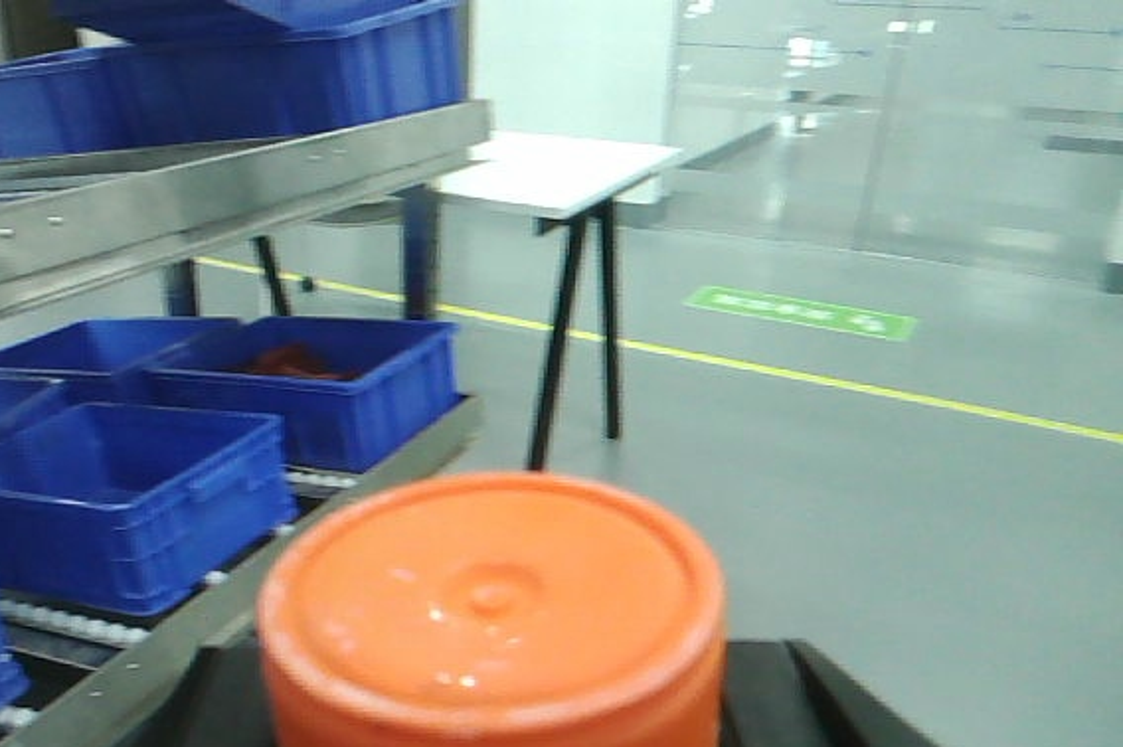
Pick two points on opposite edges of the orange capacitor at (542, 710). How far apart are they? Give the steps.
Actual size ≈ 4.2 cm
Opposite edges: (271, 710), (720, 710)
Size in pixels = 720 − 271 = 449 px
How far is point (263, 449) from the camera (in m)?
1.263
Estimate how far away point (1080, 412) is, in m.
3.390
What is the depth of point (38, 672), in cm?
114.1
